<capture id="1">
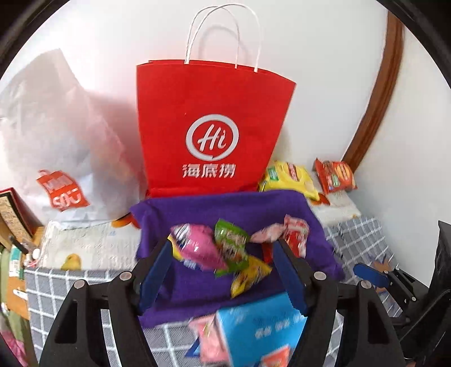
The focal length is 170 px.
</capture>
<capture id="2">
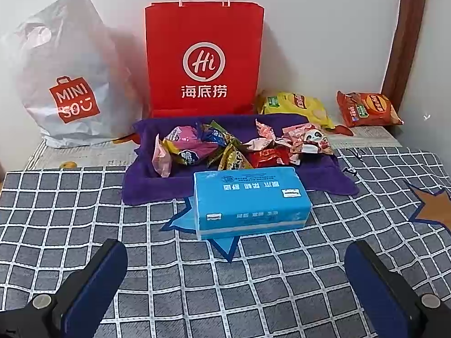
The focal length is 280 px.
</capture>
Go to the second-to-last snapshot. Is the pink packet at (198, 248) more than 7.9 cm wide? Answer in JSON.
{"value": false}
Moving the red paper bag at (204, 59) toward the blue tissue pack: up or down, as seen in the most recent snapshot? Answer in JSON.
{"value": "down"}
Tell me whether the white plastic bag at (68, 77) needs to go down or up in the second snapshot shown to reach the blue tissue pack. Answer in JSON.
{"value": "down"}
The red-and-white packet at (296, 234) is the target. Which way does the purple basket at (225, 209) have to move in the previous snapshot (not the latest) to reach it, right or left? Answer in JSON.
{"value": "right"}
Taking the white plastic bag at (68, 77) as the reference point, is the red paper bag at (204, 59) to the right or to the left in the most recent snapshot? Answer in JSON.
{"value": "right"}
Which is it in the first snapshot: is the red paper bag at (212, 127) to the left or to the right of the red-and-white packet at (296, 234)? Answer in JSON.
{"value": "left"}
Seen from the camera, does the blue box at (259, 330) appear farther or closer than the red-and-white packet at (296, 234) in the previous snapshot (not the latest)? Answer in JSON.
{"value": "closer"}
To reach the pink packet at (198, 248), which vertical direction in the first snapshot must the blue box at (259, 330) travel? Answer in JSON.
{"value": "up"}
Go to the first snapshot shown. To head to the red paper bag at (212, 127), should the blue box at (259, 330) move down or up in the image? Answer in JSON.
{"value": "up"}
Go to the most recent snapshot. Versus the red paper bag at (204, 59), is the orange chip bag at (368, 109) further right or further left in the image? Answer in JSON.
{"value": "right"}
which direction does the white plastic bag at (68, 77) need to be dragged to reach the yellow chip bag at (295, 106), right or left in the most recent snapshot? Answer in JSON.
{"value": "right"}
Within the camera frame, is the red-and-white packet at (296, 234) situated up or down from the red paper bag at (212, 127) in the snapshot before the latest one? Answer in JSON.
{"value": "down"}
